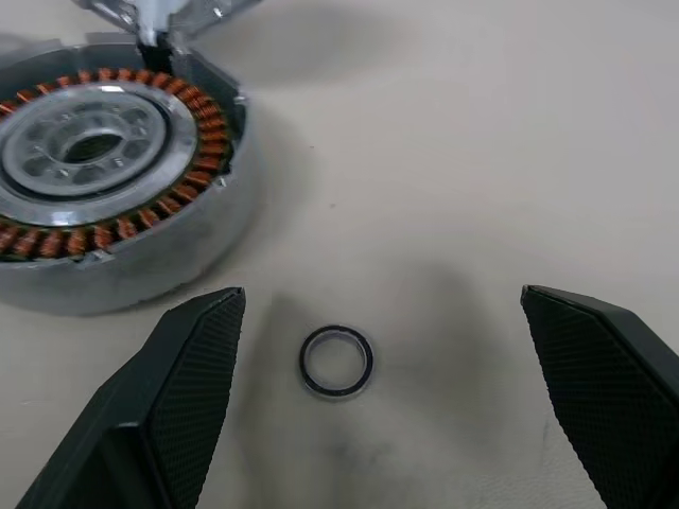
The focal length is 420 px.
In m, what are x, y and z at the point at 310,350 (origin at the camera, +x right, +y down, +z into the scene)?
(-0.006, 0.026, 0.112)

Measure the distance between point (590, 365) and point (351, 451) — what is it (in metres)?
0.056

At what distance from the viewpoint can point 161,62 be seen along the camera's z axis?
144 mm

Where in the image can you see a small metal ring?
[336,362]

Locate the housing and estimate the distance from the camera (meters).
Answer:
[107, 180], 0.112 meters

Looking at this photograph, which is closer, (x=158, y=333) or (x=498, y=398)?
(x=158, y=333)

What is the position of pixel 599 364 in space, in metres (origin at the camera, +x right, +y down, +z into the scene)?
(0.046, 0.019, 0.072)

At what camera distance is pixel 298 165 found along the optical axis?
147 mm

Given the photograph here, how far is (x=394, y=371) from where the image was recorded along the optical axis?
4.32 inches

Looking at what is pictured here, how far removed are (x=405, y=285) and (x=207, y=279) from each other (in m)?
0.058

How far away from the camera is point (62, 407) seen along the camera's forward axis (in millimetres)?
101

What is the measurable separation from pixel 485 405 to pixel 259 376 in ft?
0.188

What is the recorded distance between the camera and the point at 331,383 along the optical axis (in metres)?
0.108

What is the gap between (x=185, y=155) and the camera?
0.120 m

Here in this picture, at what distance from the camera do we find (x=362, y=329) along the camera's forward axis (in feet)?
0.380

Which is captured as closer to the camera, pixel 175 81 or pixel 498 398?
pixel 498 398

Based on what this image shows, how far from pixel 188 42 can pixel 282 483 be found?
5.39 inches

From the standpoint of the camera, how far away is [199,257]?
115 millimetres

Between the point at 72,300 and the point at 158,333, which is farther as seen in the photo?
the point at 72,300
